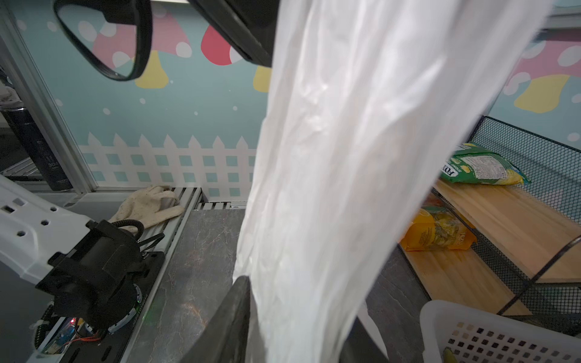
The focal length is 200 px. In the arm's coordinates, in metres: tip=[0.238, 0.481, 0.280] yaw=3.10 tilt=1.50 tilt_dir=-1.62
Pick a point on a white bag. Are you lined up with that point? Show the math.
White bag: at (388, 73)
Going straight down, the gripper lands at: (283, 289)
Error right in the image ≈ 0.015 m
Error up in the image ≈ -0.010 m, after correcting for the viewing angle (in raw pixels, the point is above the landing spot)
Image right, in the arm's axes = (cos(yaw), sin(yaw)) = (cos(3.10), sin(3.10)) = (-0.999, 0.042)
Image up, in the arm's axes = (-sin(yaw), cos(yaw)) = (-0.042, -0.999)
Move = error right × image right + error up × image up = 0.015 × (-0.999, 0.042) + (-0.010) × (-0.042, -0.999) = (-0.015, 0.011) m
Target = tip + move = (0.238, 0.481) + (-0.015, 0.011) = (0.223, 0.492) m
Distance to move = √((-0.015)² + 0.011²) = 0.019 m
Lined up (within 0.02 m)? 0.019 < 0.02, so yes
